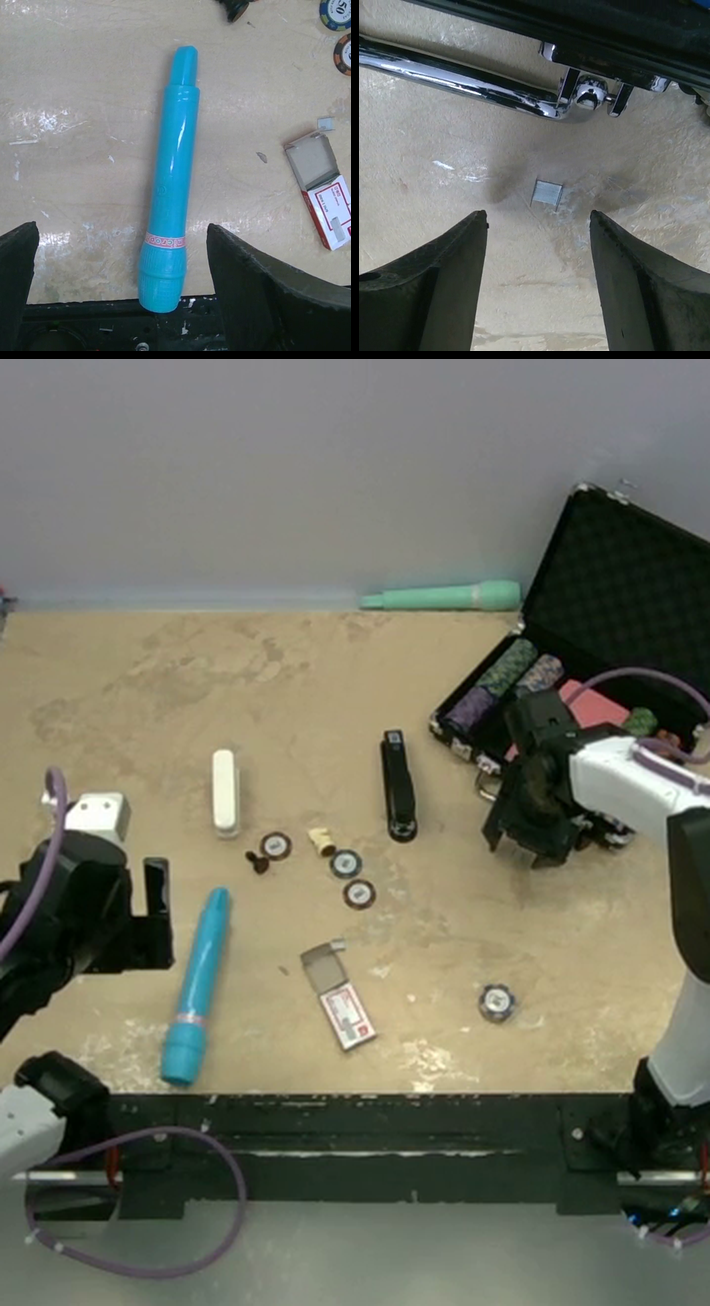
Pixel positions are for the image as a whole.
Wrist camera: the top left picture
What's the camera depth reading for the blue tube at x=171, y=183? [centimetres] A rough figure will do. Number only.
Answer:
27
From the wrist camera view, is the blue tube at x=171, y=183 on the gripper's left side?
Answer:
no
